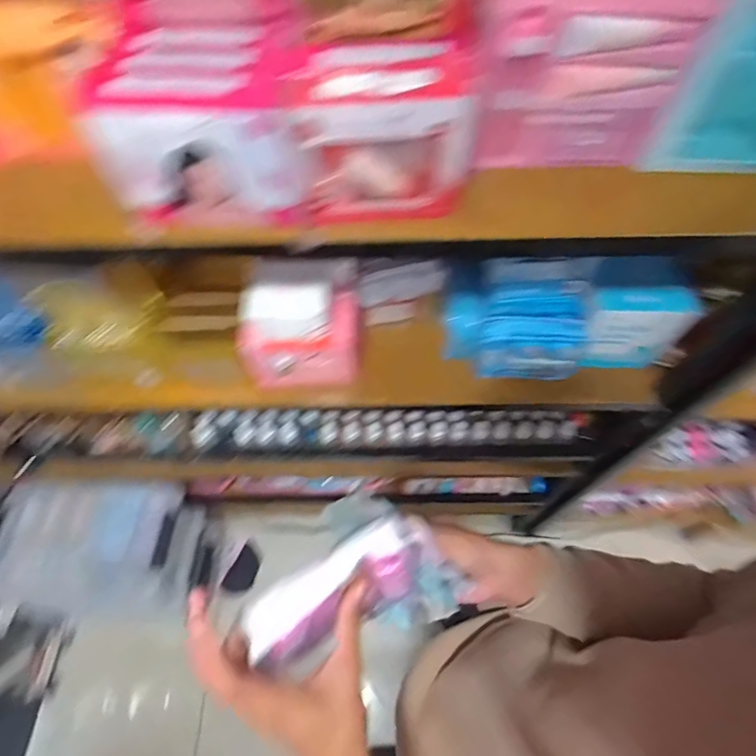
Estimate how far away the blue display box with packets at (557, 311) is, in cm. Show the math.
Edges: (441, 317), (704, 312)
Actual span ≈ 37.4 cm
Span in pixels = √((704 - 441)² + (317 - 312)²) = 263 px
Focal length ≈ 460 px
Distance = focal length × actual span / span in pixels = 460 × 37.4 / 263 = 65.4 cm
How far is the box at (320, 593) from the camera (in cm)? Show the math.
Edges: (245, 650), (414, 543)
Actual span ≈ 14.3 cm
Span in pixels = √((414 - 245)² + (650 - 543)²) = 200 px
Distance = focal length × actual span / span in pixels = 460 × 14.3 / 200 = 32.9 cm
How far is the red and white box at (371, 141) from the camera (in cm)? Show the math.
Edges: (289, 114), (477, 114)
Actual span ≈ 15.2 cm
Span in pixels = 477 - 289 = 188 px
Distance = focal length × actual span / span in pixels = 460 × 15.2 / 188 = 37.2 cm
